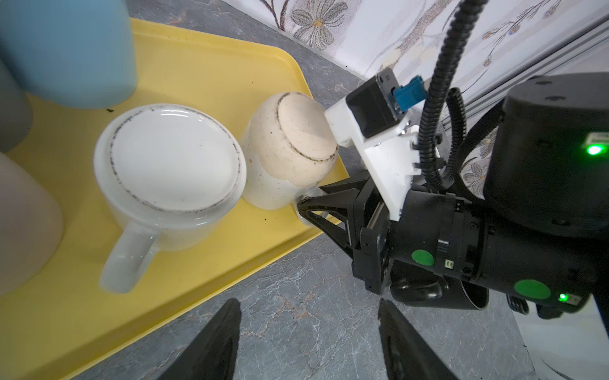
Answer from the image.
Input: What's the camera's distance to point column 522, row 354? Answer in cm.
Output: 48.3 centimeters
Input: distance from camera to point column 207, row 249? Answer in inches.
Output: 7.7 inches
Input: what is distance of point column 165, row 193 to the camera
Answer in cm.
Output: 12.1 centimeters
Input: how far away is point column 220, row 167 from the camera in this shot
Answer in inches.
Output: 5.7 inches
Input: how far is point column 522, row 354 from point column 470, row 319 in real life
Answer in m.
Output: 0.220 meters
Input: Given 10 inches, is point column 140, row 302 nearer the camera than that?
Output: yep
